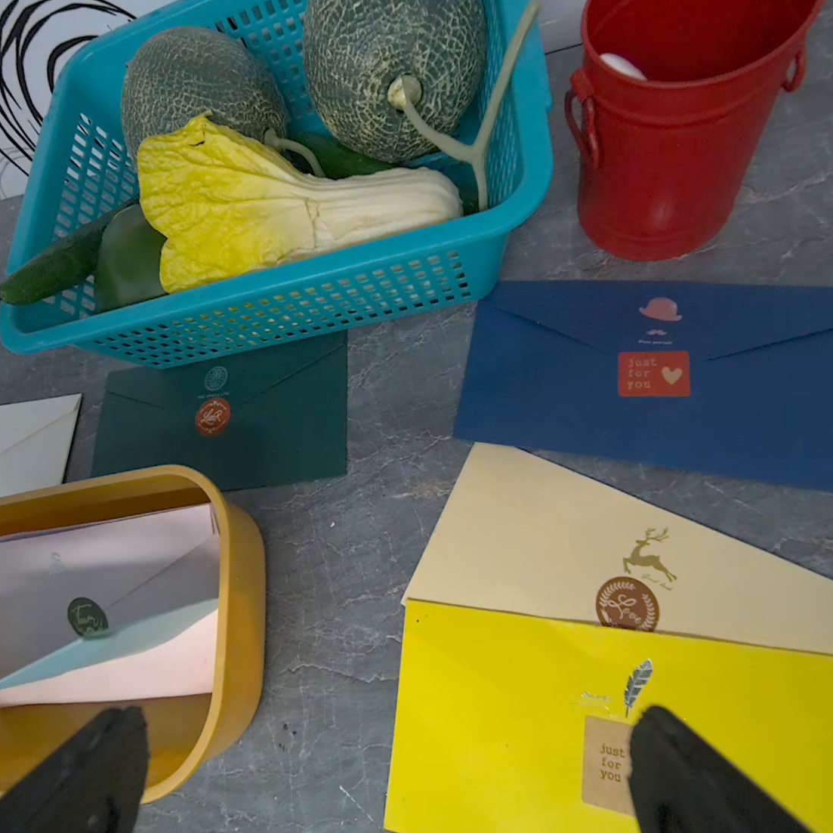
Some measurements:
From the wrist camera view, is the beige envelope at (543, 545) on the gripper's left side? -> Nope.
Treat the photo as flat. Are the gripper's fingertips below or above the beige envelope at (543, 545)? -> Below.
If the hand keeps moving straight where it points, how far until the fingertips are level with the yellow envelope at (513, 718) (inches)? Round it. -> About 5 inches.
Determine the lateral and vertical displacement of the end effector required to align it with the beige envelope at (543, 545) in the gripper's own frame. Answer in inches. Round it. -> 3 inches to the right, 4 inches down.
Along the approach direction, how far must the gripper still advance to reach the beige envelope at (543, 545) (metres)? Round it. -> About 0.17 metres.
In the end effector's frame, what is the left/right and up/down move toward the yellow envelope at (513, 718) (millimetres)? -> 66 millimetres to the right, 152 millimetres down.
